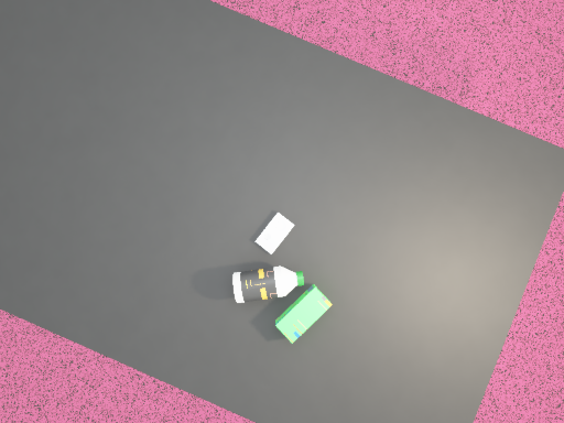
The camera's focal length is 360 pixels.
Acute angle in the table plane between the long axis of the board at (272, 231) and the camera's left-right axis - 52°
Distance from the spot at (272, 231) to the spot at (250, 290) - 135 mm
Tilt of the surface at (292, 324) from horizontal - 0°
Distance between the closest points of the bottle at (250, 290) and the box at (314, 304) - 17 mm
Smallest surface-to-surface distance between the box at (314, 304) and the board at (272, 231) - 110 mm
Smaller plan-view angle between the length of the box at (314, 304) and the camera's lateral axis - 43°
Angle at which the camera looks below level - 87°
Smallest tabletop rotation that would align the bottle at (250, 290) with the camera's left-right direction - 8°
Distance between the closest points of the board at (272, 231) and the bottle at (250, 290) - 29 mm
